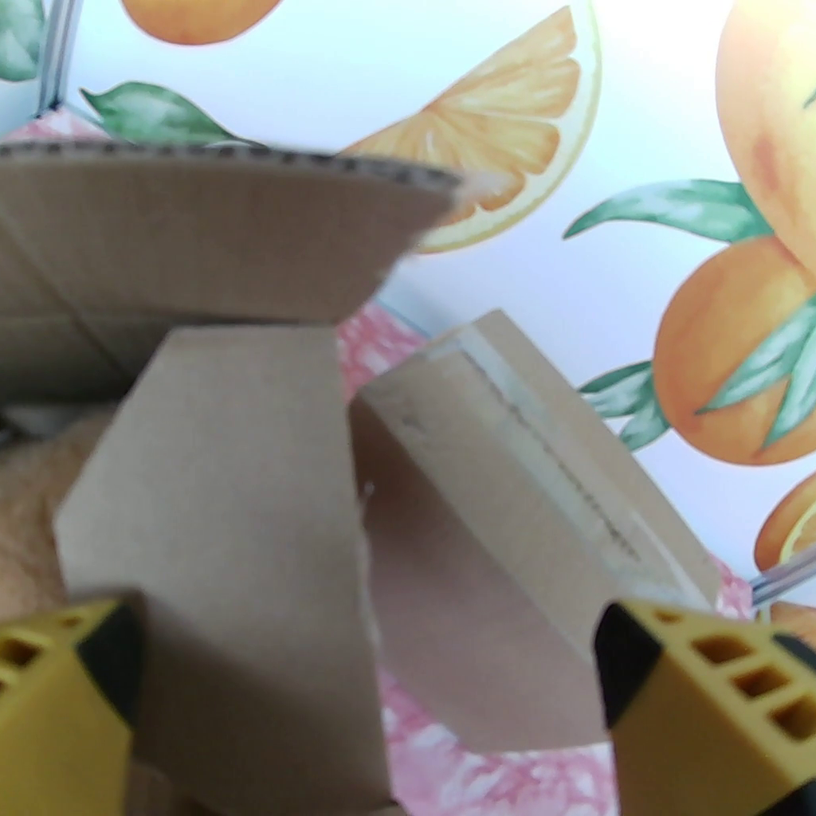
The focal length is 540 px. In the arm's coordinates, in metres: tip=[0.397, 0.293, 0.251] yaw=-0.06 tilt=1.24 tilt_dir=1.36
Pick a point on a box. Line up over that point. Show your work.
Box: pixel (512, 516)
Where the gripper would land: (355, 658)
Error right in the picture ≈ 0.096 m
Error up in the picture ≈ 0.079 m
Picture right, in the arm's axes = (cos(yaw), sin(yaw)) = (cos(-0.06), sin(-0.06)) = (0.998, -0.060)
Picture up, in the arm's axes = (-sin(yaw), cos(yaw)) = (0.060, 0.998)
Move = error right · picture right + error up · picture up = 0.096 · (0.998, -0.060) + 0.079 · (0.060, 0.998) = (0.101, 0.073) m
New position = tip + move = (0.397, 0.293) + (0.101, 0.073) = (0.498, 0.366) m
Length of the move = √(0.101² + 0.073²) = 0.125 m
Lined up to begin with (within 0.02 m)? 0.125 ≥ 0.02, so no
